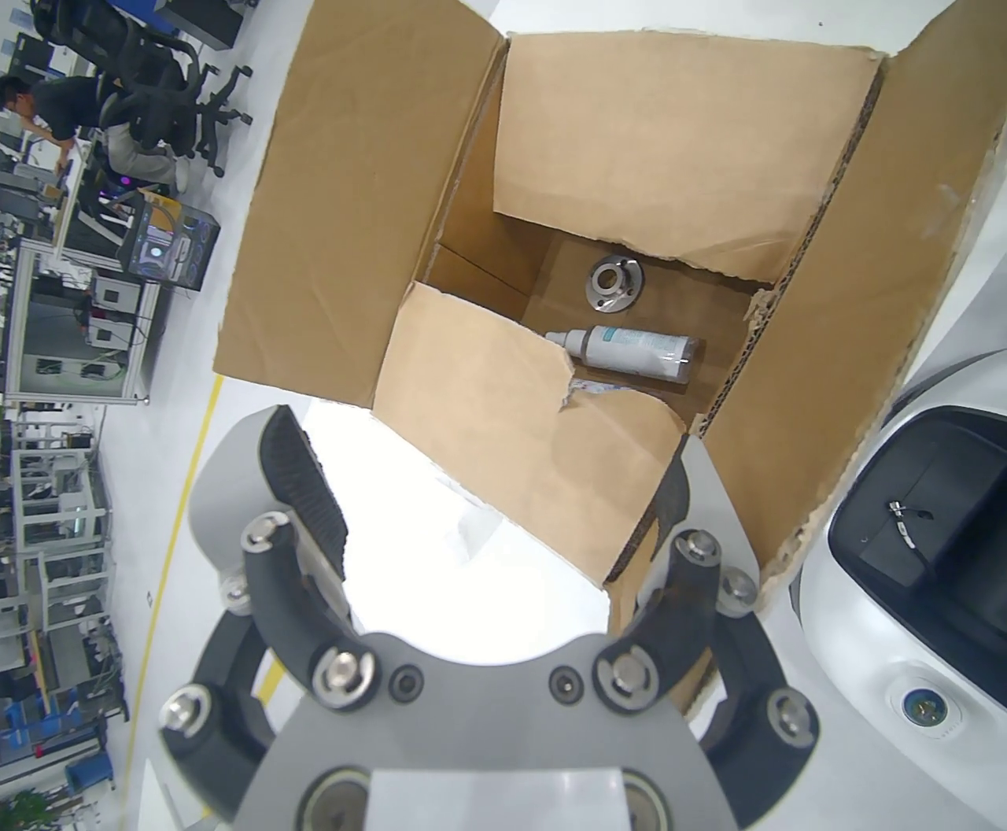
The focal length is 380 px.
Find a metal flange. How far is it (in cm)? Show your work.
Location: (617, 284)
Edge pixels: (586, 284), (643, 284)
Apparent size = 643 − 586 = 57 px
Actual size ≈ 5.1 cm
Distance = focal length × actual size / apparent size = 380 × 5.1 / 57 = 34.0 cm
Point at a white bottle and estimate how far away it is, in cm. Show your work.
Location: (634, 351)
Edge pixels: (617, 370), (623, 328)
Apparent size = √((623 − 617)² + (370 − 328)²) = 42 px
Actual size ≈ 3.7 cm
Distance = focal length × actual size / apparent size = 380 × 3.7 / 42 = 33.5 cm
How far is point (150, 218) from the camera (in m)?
2.044
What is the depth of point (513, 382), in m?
0.240
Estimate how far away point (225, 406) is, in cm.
214.0
